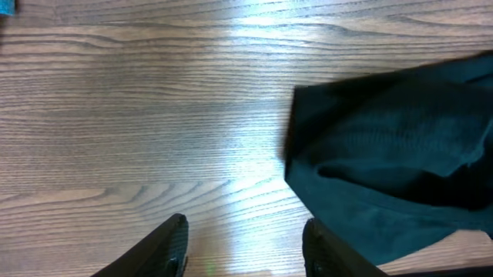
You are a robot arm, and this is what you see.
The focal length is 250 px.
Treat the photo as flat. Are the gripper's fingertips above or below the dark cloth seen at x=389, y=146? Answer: Below
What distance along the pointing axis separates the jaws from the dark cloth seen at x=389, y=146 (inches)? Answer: 5.0 inches
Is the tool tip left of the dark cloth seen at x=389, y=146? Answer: Yes
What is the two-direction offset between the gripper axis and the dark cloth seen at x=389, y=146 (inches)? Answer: 5.0 inches right and 1.3 inches down
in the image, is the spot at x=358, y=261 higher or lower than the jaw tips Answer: Lower
